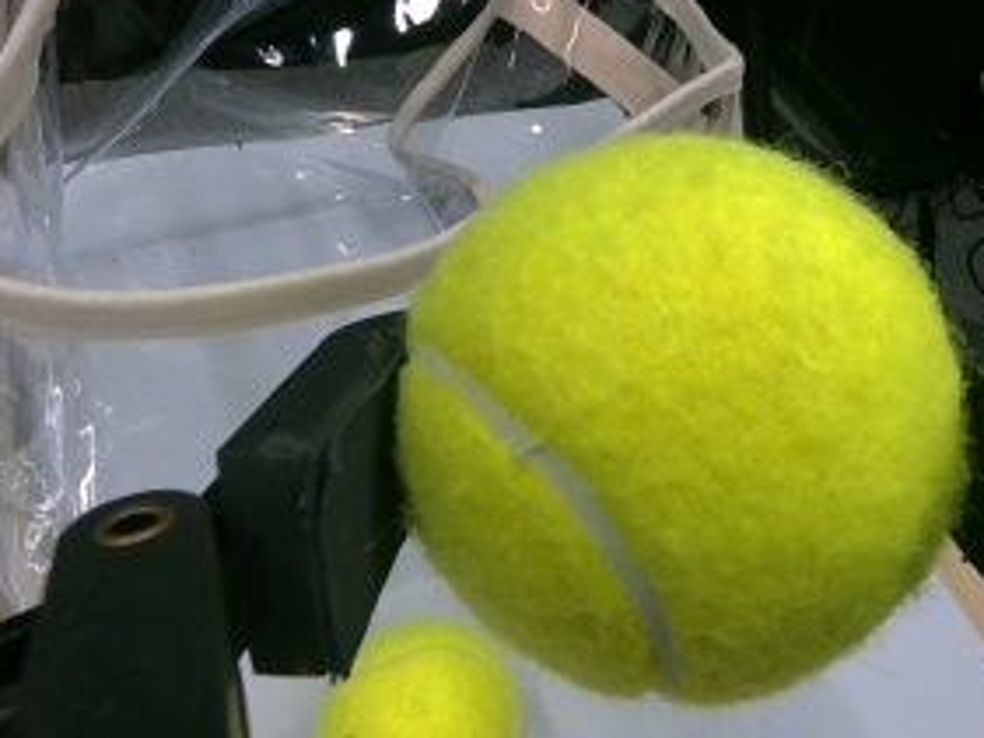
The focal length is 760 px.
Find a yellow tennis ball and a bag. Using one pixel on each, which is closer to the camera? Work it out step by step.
Yellow tennis ball: pixel (681, 459), depth ≈ 6.6 cm
Bag: pixel (222, 99), depth ≈ 36.9 cm
Compare the depths: 6.6 < 36.9
Answer: yellow tennis ball
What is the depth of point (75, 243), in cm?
36.0
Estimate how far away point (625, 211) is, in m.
0.07
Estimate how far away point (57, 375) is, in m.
0.32
